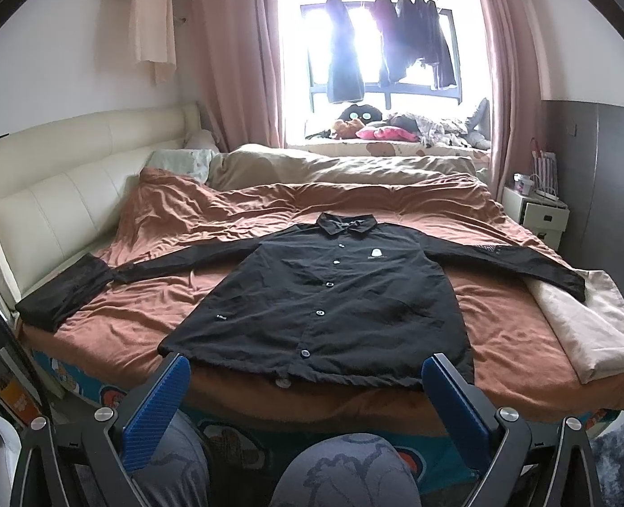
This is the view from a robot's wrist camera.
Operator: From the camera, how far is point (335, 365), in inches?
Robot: 14.7 in, roughly.
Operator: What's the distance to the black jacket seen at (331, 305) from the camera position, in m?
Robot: About 0.522 m.
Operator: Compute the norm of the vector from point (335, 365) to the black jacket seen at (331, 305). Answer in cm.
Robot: Approximately 16.1 cm.
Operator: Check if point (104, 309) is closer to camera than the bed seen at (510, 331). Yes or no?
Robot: No
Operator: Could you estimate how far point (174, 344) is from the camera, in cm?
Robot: 41.5 cm, roughly.
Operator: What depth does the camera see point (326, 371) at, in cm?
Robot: Its depth is about 36.2 cm.
